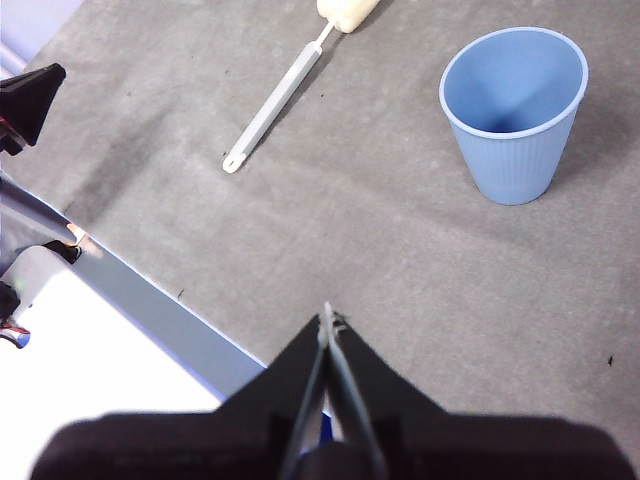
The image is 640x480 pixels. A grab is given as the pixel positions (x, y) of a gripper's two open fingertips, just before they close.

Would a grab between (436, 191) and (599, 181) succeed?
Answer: No

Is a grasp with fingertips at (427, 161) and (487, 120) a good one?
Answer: Yes

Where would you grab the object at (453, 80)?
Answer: [[438, 116], [589, 102]]

